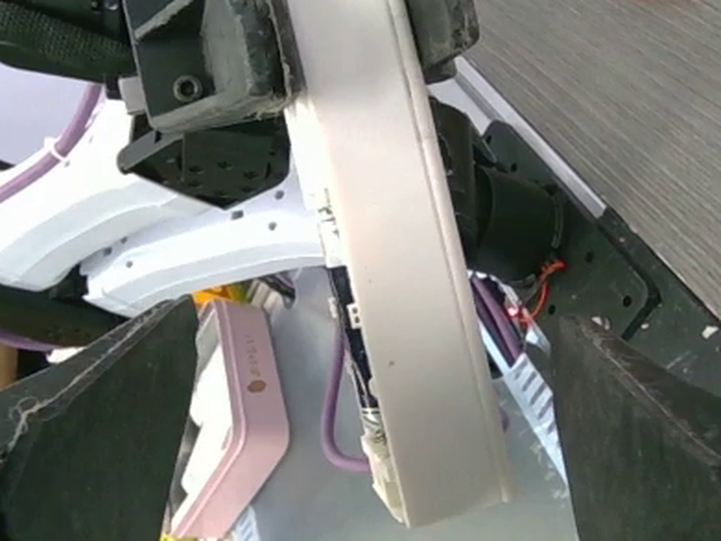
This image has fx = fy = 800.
Prompt: distance the spot at pixel 242,445 and the spot at pixel 476,263
Report lengths in metres. No need to be exact. Number only.
Response: 0.35

Prompt: distance the spot at pixel 329,96 and the spot at pixel 419,351
Report lengths in metres. No need to be exact. Number only.
Response: 0.05

Prompt: distance the spot at pixel 552,257 and the spot at pixel 13,189
Report lengths in metres. No need to be exact. Number only.
Response: 0.31

Prompt: Would you say the spot at pixel 13,189 lies more than 0.2m from where the camera is? Yes or no?
Response: yes

